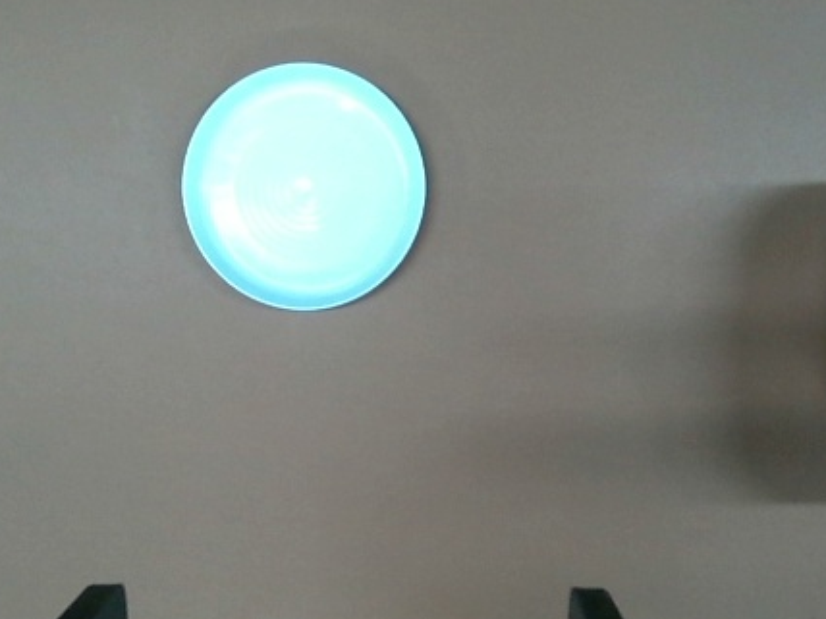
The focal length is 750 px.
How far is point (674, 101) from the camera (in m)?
0.575
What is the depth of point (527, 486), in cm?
61.2
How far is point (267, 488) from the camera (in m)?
0.615
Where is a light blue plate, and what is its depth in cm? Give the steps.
Position in the image: (303, 176)
Edges: (303, 64), (303, 309)
Apparent span = 309 - 64 = 245 px
Real span: about 18.5 cm
Depth = focal length * real span / apparent span = 750 * 18.5 / 245 = 56.6 cm
